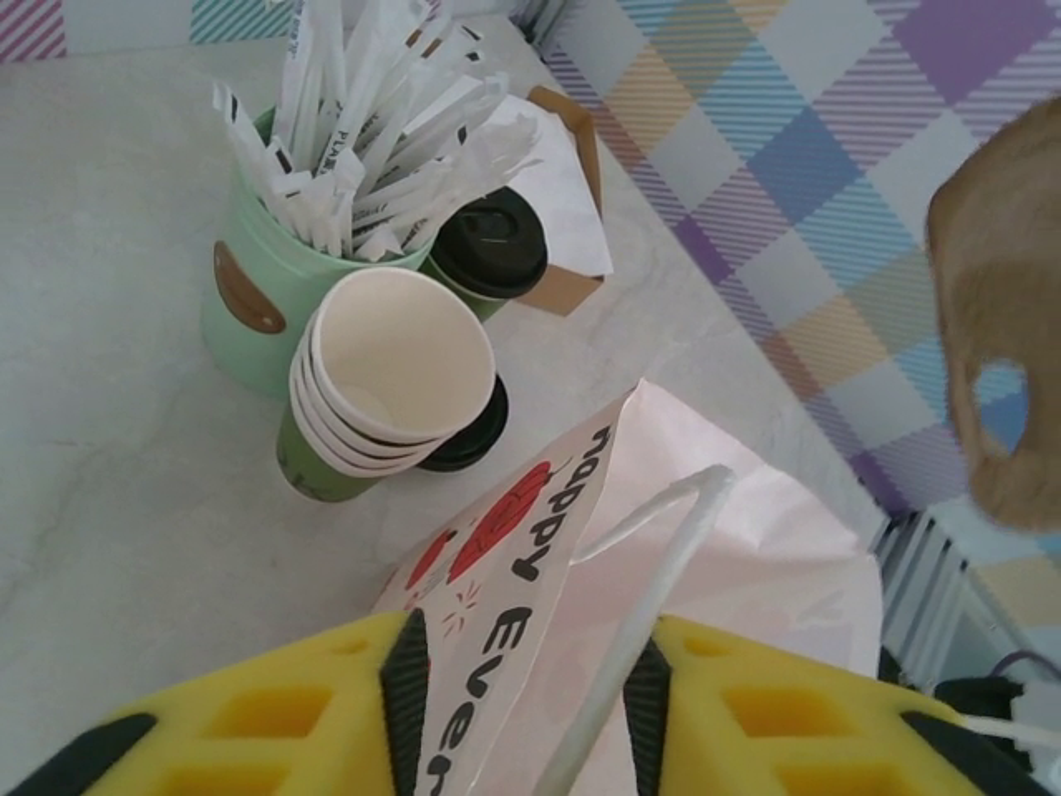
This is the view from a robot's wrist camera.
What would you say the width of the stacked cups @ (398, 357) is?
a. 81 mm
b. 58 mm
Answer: a.
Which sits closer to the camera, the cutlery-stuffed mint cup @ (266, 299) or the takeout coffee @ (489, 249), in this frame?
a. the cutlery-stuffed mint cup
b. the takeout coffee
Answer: a.
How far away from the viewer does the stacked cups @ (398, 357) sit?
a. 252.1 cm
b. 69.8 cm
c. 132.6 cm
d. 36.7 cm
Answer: d.
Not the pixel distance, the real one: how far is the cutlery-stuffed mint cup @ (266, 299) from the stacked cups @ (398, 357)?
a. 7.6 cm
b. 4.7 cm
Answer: a.
